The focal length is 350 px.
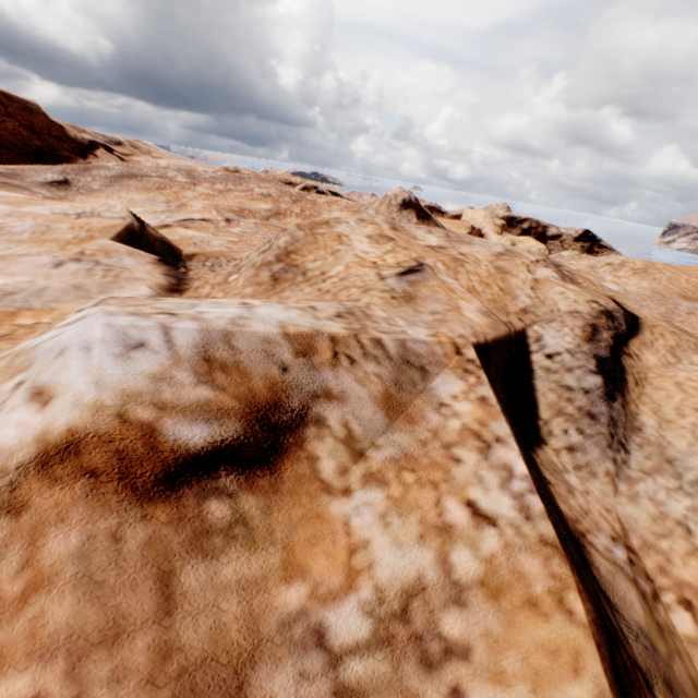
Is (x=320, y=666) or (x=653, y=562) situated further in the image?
(x=653, y=562)

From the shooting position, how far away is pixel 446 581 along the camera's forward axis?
8.07ft

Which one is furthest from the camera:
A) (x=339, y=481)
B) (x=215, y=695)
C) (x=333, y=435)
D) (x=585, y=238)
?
(x=585, y=238)

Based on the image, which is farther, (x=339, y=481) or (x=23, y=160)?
(x=23, y=160)

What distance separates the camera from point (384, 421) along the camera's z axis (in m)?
3.50

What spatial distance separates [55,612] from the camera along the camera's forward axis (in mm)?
1842

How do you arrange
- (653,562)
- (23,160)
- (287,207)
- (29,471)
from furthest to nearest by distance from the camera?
(23,160)
(287,207)
(653,562)
(29,471)

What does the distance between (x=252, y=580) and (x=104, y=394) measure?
1706 millimetres

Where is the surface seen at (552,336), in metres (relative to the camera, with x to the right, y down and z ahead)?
(3.52, -0.22, 6.04)

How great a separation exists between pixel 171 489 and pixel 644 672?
150 inches

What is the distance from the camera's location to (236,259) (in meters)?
10.9

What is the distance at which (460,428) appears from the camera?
3441mm

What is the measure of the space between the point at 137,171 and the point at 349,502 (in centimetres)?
2288

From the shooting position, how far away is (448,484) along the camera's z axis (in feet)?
9.77

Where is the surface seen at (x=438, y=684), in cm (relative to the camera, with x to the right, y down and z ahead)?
(54, 201, 209)

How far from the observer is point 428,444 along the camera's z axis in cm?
331

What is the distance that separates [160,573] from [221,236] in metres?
15.1

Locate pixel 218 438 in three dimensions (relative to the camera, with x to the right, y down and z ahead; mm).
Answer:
(-1036, 716, 2775)

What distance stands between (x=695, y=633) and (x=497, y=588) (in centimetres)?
278

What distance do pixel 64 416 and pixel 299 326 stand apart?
6.81ft

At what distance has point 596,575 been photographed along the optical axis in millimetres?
3320

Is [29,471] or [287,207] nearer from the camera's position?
[29,471]

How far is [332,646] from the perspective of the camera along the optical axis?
7.25 feet
